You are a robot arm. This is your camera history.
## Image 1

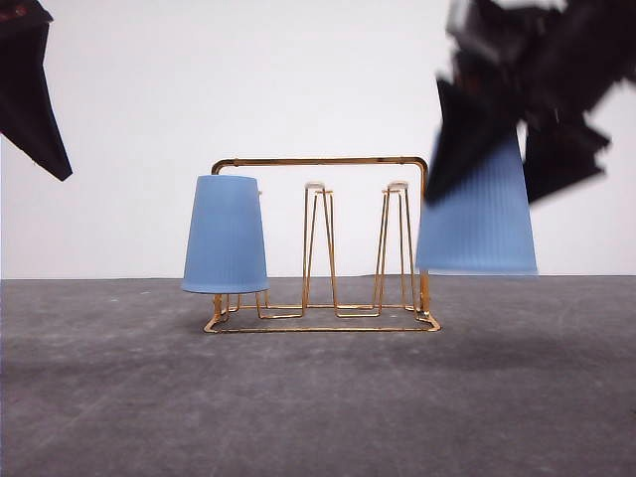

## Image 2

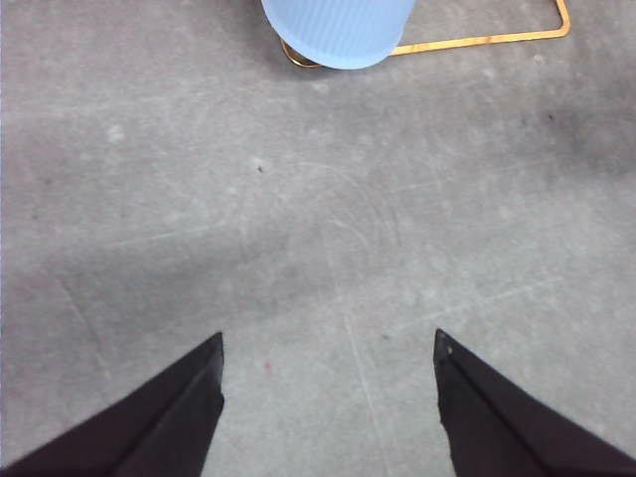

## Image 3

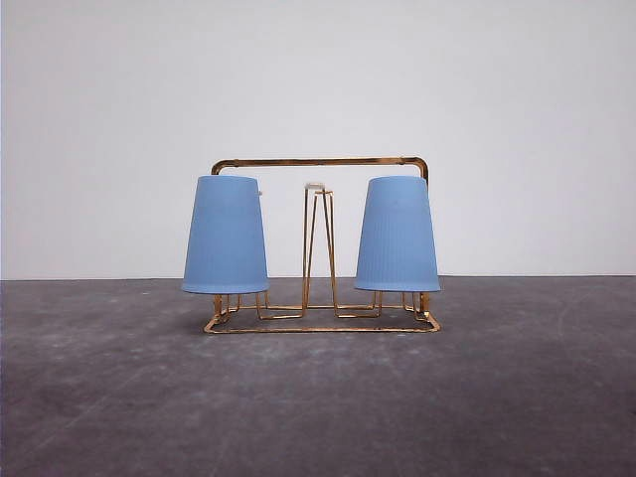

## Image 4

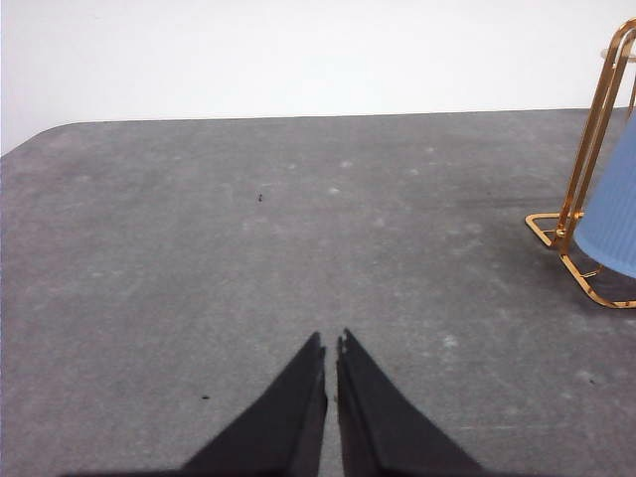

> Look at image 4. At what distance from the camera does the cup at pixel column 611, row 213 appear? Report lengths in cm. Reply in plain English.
It's about 28.3cm away.
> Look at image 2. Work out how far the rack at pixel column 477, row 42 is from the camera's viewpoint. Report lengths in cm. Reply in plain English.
Estimated at 33.2cm.
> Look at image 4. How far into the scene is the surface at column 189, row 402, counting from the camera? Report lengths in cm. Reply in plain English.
25.2cm from the camera.
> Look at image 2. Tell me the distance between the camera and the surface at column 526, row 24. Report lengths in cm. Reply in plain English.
The camera is 34.9cm from the surface at column 526, row 24.
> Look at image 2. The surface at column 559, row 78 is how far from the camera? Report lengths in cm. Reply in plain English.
I'd say 34.4cm.
